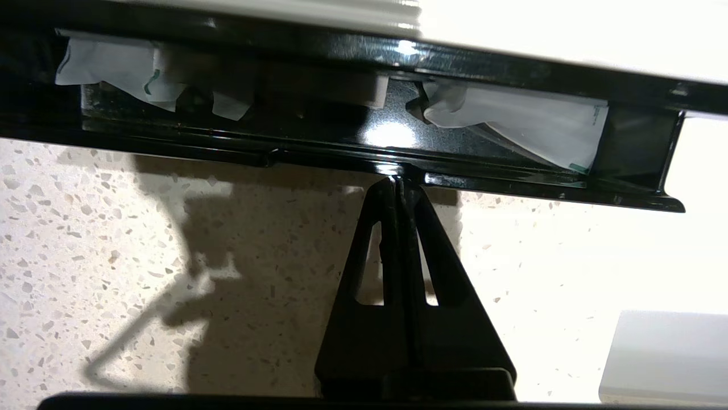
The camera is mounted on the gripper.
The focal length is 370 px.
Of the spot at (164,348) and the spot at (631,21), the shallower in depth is the spot at (631,21).
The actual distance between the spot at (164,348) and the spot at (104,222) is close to 6.4 centimetres.
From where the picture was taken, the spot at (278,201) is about 16.3 centimetres away.
